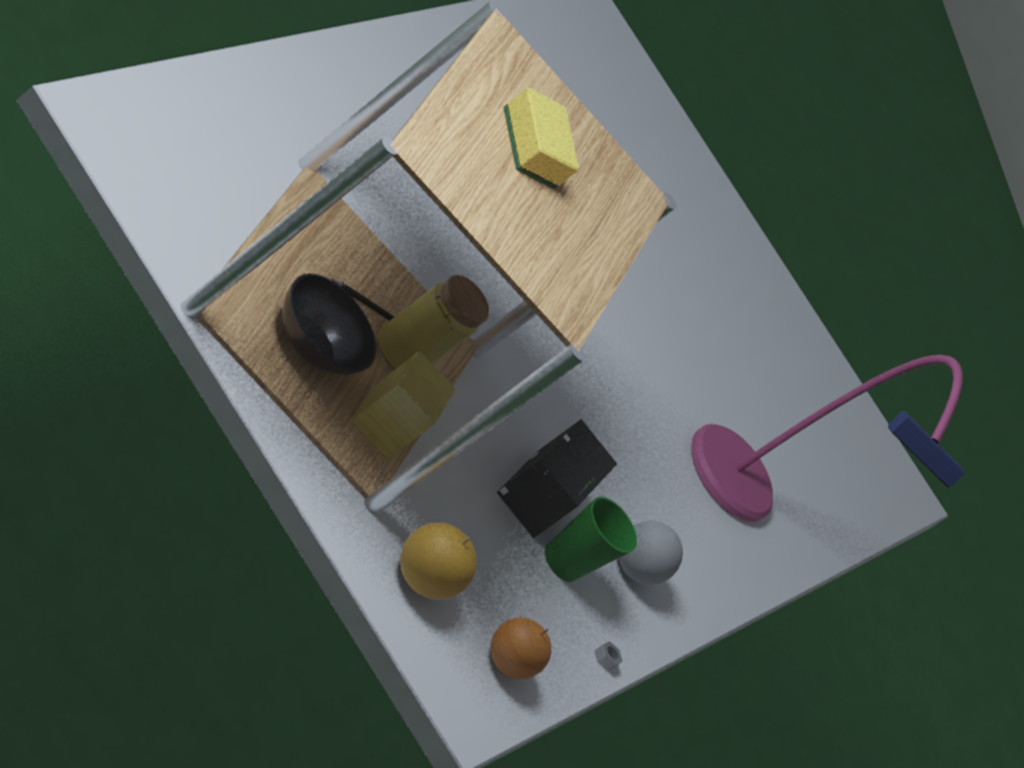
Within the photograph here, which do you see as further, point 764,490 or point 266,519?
point 266,519

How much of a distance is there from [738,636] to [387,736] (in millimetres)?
946

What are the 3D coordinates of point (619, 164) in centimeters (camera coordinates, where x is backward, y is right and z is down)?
(-403.5, 11.2, -22.9)

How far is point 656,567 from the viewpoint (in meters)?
4.16

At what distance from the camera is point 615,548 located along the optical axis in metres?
4.05

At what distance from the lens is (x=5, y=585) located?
4.80 m

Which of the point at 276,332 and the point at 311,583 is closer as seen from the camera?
the point at 276,332

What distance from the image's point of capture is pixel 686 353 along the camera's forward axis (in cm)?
455.8

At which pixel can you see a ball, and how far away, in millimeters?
(653, 554), 4156 millimeters

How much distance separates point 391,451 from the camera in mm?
3968

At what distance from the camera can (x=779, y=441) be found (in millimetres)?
4420

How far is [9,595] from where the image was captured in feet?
15.72

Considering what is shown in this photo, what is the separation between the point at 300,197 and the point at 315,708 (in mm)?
1171

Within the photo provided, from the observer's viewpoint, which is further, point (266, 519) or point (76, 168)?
point (266, 519)

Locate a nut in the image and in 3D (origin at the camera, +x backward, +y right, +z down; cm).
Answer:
(608, 655), at (-406.1, 10.2, 28.6)

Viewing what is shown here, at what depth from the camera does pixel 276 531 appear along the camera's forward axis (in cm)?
526.4

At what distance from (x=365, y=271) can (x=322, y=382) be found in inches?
8.38

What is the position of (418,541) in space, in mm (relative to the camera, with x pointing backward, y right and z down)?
(-3863, -94, 158)

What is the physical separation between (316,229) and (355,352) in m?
0.18
